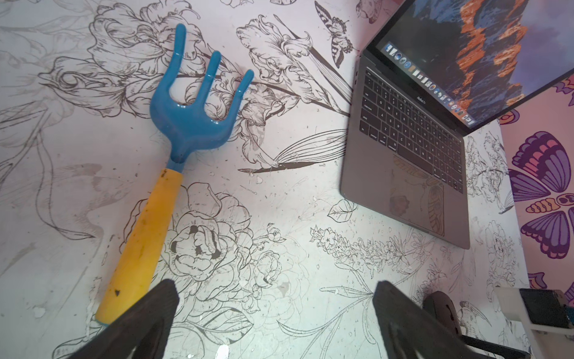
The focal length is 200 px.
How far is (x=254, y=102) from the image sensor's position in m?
0.222

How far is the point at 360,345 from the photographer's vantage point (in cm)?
24.3

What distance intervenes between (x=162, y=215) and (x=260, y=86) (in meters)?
0.160

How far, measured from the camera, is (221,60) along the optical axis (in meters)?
0.210

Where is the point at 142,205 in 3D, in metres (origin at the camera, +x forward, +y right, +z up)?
(0.158, -0.116, -0.019)

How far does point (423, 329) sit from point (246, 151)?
17.9cm

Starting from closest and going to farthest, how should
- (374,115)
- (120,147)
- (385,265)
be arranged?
(120,147)
(385,265)
(374,115)

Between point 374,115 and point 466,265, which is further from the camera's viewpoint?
point 466,265

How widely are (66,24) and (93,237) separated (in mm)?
158

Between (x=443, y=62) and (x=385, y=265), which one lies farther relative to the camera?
(x=443, y=62)

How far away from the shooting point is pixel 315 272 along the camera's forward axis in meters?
0.227

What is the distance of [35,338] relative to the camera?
0.121 metres

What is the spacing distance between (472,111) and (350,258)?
358mm

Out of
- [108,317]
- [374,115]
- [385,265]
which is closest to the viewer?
[108,317]

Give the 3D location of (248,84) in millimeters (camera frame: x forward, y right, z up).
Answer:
(208, -40, 92)

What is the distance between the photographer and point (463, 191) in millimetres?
407

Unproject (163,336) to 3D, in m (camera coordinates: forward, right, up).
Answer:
(0.082, -0.051, -0.060)

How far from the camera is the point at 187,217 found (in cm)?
17.4

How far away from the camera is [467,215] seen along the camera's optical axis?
15.72 inches

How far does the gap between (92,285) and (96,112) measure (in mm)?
120

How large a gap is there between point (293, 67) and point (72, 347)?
307 millimetres

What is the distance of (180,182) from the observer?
0.536ft
